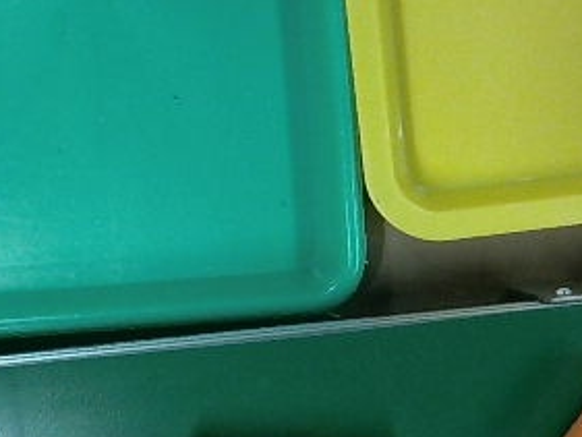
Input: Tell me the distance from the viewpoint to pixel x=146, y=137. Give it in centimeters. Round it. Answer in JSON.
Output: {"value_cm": 49}
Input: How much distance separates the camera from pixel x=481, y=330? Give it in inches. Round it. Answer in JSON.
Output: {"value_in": 17}
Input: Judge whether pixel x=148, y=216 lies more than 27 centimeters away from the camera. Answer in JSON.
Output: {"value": true}
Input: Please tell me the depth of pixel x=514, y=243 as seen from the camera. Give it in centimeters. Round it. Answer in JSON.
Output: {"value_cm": 50}
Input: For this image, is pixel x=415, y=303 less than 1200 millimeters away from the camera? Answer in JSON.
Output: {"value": true}
